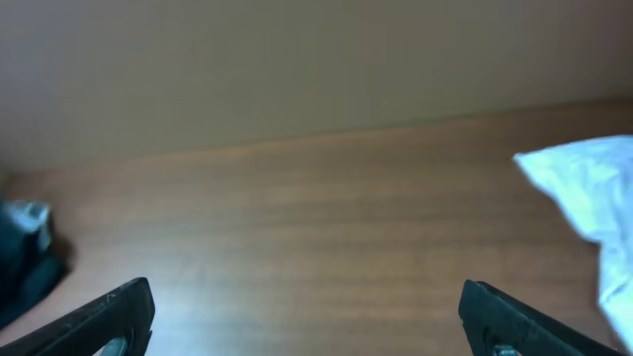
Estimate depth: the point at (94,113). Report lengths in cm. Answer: 67.8
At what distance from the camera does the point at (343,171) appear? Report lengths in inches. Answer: 23.7
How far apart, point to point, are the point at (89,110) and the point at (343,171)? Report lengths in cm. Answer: 55.2
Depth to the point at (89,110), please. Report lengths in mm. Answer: 674
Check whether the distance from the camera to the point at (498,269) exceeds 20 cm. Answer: Yes
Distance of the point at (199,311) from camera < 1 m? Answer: Yes
